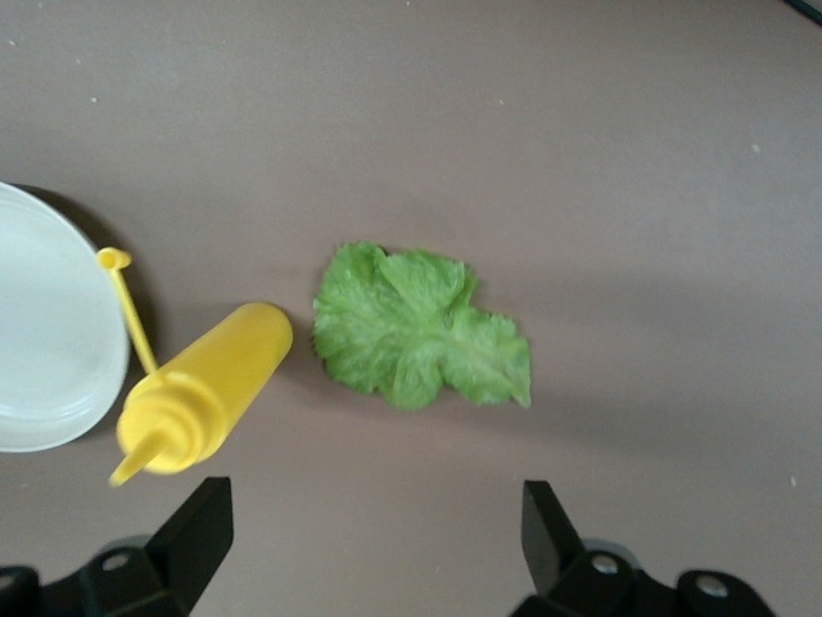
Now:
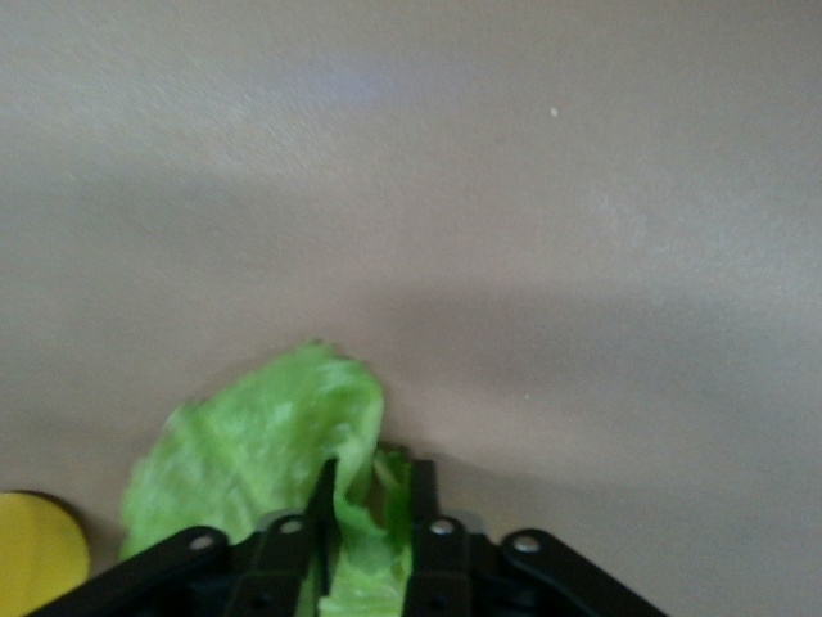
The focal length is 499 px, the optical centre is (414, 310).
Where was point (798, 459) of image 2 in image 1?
[631, 261]
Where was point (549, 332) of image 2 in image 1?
[505, 206]
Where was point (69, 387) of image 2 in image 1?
[283, 249]
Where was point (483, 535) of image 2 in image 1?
on the gripper
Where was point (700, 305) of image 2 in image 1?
[577, 188]
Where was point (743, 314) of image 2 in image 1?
[597, 191]
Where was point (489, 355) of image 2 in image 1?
[478, 219]
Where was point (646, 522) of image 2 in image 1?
[560, 298]
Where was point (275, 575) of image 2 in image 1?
on the gripper
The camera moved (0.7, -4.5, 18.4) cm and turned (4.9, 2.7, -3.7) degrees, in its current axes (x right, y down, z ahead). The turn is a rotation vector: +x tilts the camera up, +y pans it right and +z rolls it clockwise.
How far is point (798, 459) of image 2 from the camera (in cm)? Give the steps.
Same point in image 1: (631, 261)
Lens distortion: small
With the camera's turn undone = (631, 261) rotated by (-4.9, -2.7, 3.7) degrees = (604, 317)
Shift in x = 604 - 798 = -194 px
Pixels from centre = 604 - 414 = 190 px
Depth = (focal length * move right - pixels from centre * move ahead) / shift = (499 * 0.7 - 190 * 18.4) / (-194) = (349.3 - 3496) / (-194) = -3146.7 / (-194) = 16.2 cm
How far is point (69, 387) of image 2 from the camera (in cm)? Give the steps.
Same point in image 1: (283, 249)
Lens distortion: small
With the camera's turn undone = (283, 249) rotated by (-4.9, -2.7, 3.7) degrees = (262, 282)
Shift in x = 262 - 69 = 193 px
Pixels from centre = 262 - 414 = -152 px
Depth = (focal length * move right - pixels from centre * move ahead) / shift = (499 * 0.7 - (-152) * 18.4) / 193 = (349.3 - (-2796.8)) / 193 = 3146.1 / 193 = 16.3 cm
